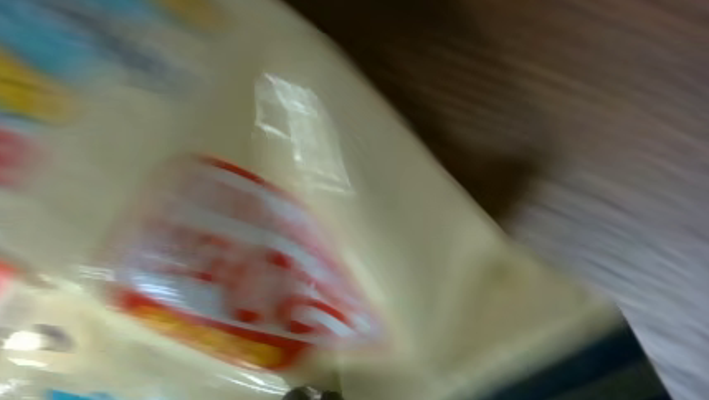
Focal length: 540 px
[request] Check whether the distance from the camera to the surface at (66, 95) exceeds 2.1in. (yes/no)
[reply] yes
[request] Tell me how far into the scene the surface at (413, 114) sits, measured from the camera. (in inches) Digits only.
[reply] 2.9
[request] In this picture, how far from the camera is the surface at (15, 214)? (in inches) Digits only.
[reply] 3.0
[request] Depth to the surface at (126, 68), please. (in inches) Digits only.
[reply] 2.7
